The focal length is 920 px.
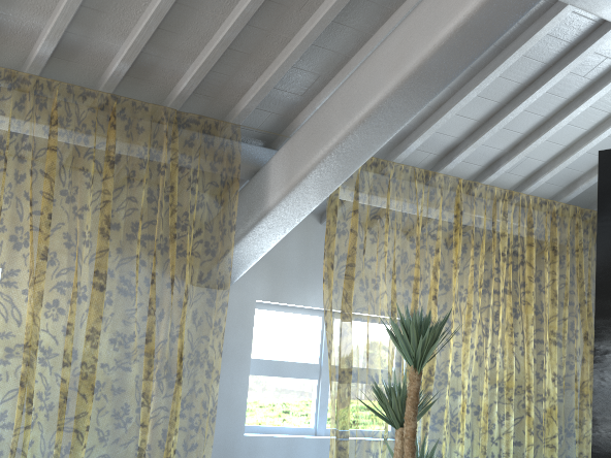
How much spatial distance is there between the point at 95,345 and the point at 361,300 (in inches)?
174

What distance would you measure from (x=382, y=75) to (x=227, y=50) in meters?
0.91

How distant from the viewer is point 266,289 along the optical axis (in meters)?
6.51

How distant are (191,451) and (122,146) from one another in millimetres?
3607

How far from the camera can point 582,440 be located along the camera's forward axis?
19.8 metres

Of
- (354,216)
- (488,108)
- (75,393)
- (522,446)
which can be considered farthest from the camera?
(354,216)

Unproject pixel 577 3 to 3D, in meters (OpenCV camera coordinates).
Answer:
(1.44, -1.20, 4.88)

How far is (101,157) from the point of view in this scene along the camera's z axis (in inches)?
421

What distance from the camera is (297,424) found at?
677 cm

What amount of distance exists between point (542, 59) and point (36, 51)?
3035mm

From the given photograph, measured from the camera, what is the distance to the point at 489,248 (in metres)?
13.8

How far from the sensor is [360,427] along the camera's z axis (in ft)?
38.8

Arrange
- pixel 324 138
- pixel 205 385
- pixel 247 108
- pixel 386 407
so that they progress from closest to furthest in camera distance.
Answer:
1. pixel 386 407
2. pixel 324 138
3. pixel 247 108
4. pixel 205 385

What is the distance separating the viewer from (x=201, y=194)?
1105cm

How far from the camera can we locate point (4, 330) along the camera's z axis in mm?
9836

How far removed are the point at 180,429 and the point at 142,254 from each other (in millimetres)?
2057

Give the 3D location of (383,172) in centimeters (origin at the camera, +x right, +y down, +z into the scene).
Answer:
(105, -76, 1237)

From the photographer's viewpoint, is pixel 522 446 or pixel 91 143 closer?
pixel 91 143

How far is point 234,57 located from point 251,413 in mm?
2689

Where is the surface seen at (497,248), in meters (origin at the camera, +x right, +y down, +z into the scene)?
(2.84, 0.28, 13.72)

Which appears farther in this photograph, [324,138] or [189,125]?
[189,125]

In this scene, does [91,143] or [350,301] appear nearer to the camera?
[91,143]

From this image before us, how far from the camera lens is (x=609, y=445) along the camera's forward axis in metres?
5.23
